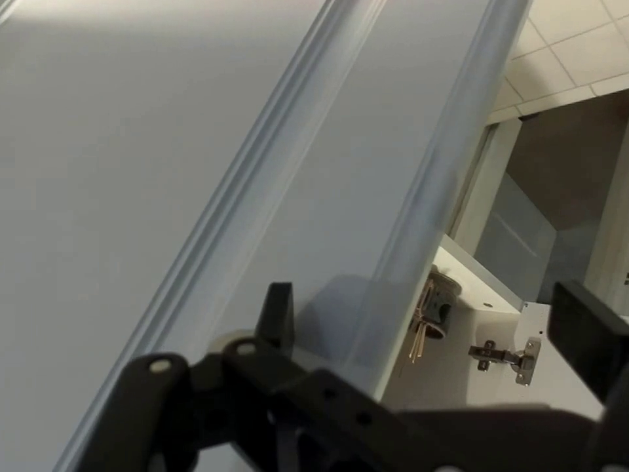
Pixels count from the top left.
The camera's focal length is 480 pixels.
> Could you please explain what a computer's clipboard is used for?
It temporarily holds copied or cut content so that it can be pasted elsewhere.
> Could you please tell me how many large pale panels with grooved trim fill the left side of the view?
There is one large pale panel there.
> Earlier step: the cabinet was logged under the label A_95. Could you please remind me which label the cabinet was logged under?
Label A_95
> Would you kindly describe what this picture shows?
A black gripper is close to a large pale panel with raised trim, with an open white cabinet interior and a metal hinge visible to the right.
> what is distance of the spot at x=564, y=31 to the camera
~80.6 cm.
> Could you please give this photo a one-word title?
Cabinet
